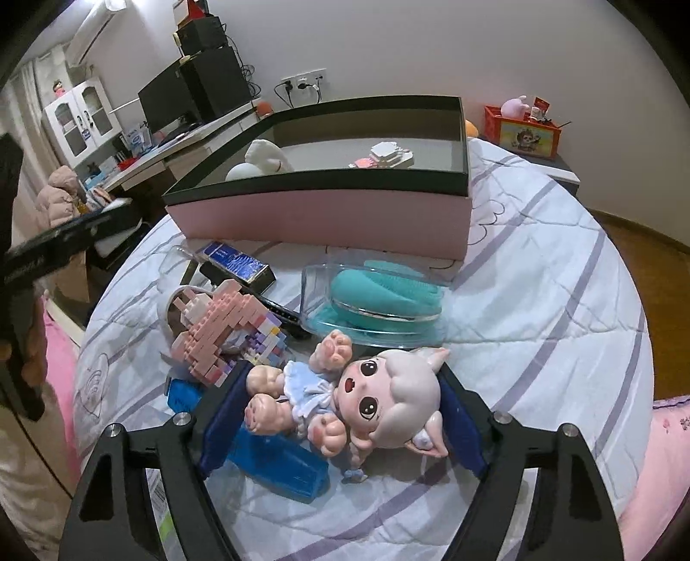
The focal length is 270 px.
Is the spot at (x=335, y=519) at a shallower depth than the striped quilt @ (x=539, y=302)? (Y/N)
Y
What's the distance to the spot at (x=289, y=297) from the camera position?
roughly 16.8 cm
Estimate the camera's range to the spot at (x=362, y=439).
roughly 8.7 cm
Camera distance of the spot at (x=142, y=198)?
roughly 158.7 cm
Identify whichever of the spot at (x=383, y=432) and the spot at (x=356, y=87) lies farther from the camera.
the spot at (x=356, y=87)
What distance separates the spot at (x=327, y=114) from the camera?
roughly 31.2 cm
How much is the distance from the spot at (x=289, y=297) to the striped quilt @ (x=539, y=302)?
roughly 15.4 cm
